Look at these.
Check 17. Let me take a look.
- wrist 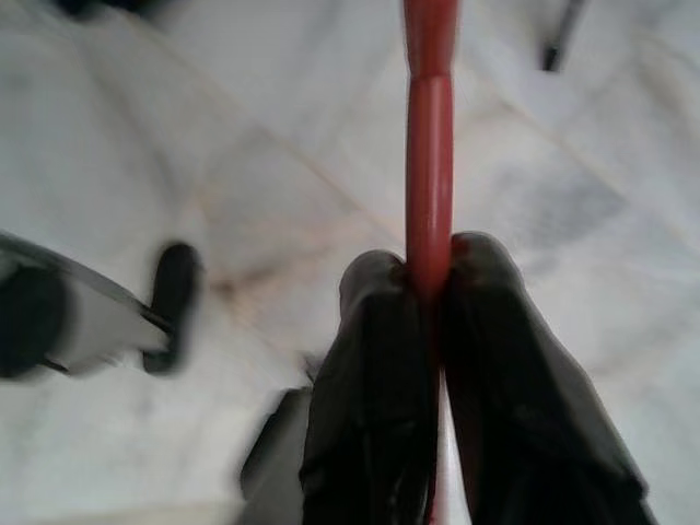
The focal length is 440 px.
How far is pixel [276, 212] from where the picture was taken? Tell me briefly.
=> Roughly 24.3 inches.
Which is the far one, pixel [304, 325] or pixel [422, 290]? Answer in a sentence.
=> Pixel [304, 325] is further.
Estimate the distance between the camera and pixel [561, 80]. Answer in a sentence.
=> I'd estimate 23.8 inches.
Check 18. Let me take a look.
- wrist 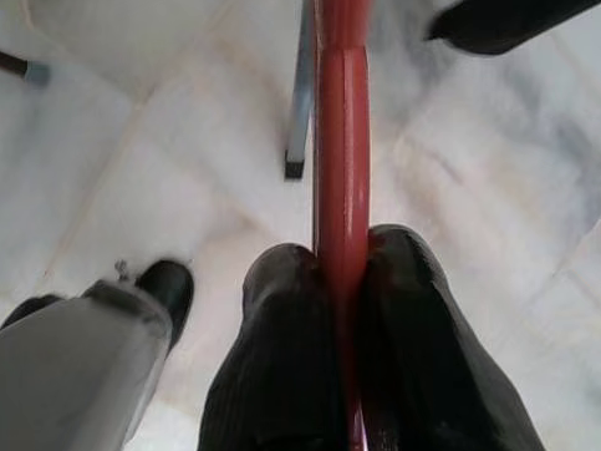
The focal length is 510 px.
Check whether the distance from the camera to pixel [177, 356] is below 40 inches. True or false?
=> true
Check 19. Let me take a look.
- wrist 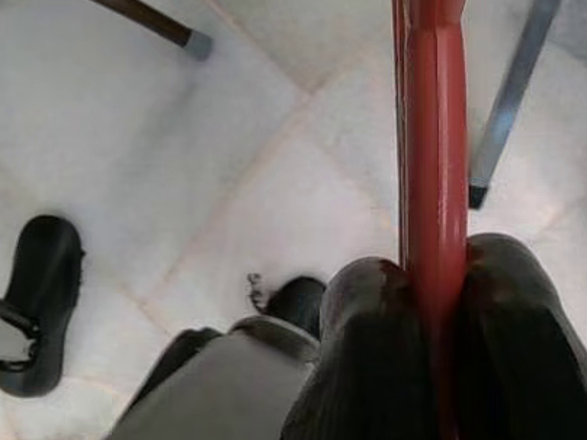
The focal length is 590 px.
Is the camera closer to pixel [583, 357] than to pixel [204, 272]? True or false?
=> true
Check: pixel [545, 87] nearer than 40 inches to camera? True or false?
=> true
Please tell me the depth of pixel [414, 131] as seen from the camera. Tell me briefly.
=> 3.2 inches from the camera.
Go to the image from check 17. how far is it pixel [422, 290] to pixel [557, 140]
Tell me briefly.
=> 24.3 inches
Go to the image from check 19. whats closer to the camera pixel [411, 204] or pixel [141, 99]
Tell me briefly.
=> Going with pixel [411, 204].
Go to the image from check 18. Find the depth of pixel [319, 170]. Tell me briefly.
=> Depth: 3.4 inches.
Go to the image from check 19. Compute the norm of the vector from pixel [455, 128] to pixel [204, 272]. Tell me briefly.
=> approx 22.1 inches
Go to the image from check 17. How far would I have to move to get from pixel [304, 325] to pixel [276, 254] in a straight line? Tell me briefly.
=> Best guess: 4.3 inches.
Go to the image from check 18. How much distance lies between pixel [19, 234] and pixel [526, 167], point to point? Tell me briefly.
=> Best guess: 25.2 inches.
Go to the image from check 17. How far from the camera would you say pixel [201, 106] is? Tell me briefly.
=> Estimated at 24.4 inches.
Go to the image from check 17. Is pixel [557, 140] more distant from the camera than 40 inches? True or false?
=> false
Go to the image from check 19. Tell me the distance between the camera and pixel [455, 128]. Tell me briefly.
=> Somewhere near 3.1 inches.
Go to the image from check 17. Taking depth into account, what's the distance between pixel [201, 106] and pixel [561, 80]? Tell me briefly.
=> ~20.0 inches
